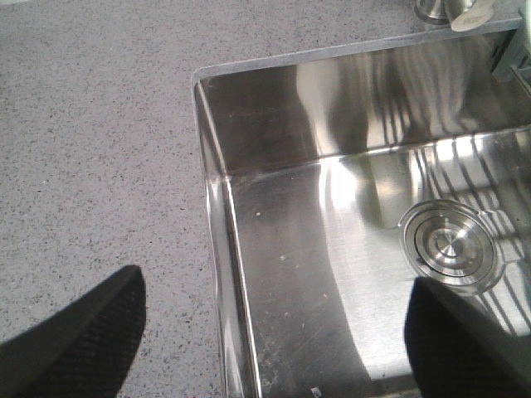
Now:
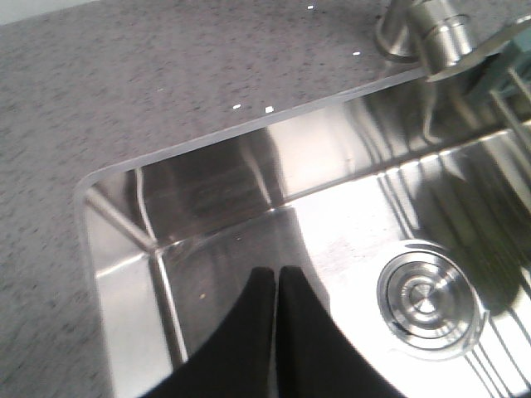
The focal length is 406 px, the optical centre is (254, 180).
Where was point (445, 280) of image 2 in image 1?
[469, 235]
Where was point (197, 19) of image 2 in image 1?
out of view
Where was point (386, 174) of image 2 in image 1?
[421, 146]
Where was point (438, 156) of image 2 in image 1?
[471, 139]
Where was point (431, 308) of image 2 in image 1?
[454, 254]
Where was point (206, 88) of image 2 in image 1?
[287, 28]
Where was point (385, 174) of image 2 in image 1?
[420, 146]
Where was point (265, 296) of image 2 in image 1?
on the gripper
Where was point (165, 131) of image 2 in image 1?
[254, 49]
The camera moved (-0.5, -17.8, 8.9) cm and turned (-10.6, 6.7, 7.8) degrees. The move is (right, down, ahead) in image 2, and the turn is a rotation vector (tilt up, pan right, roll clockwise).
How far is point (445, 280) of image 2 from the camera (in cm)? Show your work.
Same point in image 1: (469, 235)
Lens distortion: small
Without the rotation = (469, 235) rotated by (10.6, -6.7, -7.8) degrees = (411, 134)
Parallax in y = 134 - 280 = -146 px
Pixels from centre = 134 - 180 = -46 px
Depth = (focal length * move down - pixels from centre * move ahead) / parallax = (406 * (-17.8) - (-46) * 8.9) / (-146) = (-7226.8 - (-409.4)) / (-146) = -6817.4 / (-146) = 46.7 cm
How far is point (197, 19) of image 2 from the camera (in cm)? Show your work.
Same point in image 1: out of view, so can't triangulate
Depth by eye ~ 36.1 cm
